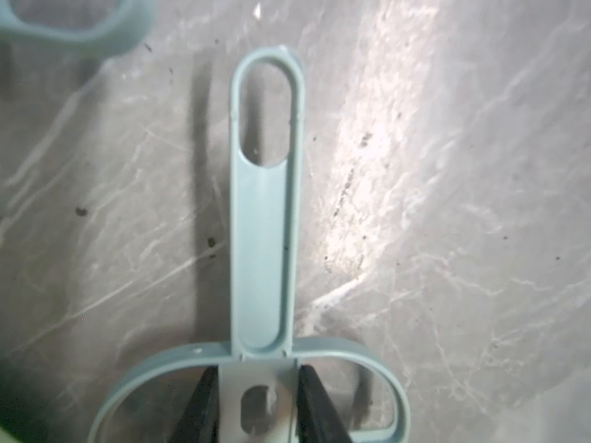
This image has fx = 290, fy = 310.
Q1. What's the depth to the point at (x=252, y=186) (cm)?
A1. ~7.5 centimetres.

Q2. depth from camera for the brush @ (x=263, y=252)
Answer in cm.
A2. ~8.1 centimetres.

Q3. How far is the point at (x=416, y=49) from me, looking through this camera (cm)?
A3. ~9.4 centimetres.

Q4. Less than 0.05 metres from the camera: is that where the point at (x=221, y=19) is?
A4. No.

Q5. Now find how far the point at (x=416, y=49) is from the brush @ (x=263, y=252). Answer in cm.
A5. ~7.5 centimetres.

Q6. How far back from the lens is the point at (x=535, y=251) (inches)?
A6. ~4.9 inches.

